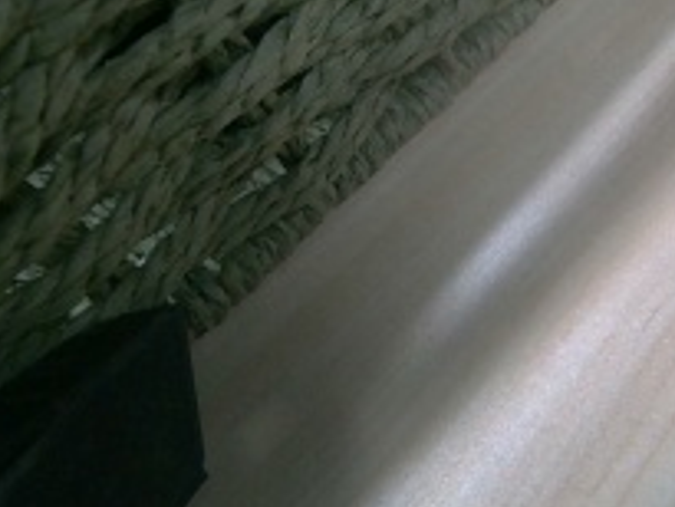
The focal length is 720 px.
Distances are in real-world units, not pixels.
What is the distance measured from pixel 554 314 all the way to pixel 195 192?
0.051 meters

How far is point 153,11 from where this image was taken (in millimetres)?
71

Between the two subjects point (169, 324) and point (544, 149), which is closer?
point (169, 324)

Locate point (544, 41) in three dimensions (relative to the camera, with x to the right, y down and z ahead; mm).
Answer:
(36, -37, 121)

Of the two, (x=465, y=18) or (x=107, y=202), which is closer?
(x=107, y=202)

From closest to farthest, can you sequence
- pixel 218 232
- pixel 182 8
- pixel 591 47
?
1. pixel 182 8
2. pixel 218 232
3. pixel 591 47

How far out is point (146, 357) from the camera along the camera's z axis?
77 millimetres

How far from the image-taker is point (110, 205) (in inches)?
3.21

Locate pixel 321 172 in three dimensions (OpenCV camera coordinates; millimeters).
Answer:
(-2, -11, 103)

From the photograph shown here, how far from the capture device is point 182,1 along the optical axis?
0.238 feet

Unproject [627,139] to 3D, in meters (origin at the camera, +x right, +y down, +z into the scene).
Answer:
(0.047, -0.019, 0.110)

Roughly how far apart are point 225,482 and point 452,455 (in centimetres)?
3.0

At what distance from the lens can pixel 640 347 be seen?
0.095 m

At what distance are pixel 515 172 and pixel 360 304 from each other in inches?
1.27

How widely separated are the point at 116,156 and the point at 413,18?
4.4cm

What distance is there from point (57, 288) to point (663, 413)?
7.5 cm

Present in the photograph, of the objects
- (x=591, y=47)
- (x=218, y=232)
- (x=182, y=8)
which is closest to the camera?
(x=182, y=8)

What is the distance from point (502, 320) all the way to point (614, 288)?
1.7 centimetres

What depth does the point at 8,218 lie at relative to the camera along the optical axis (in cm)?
7.4

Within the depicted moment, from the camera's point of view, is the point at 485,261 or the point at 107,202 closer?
the point at 107,202

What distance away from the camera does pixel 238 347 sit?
0.347 feet

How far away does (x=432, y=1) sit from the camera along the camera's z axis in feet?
0.324

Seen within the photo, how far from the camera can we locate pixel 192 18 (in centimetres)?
7.4
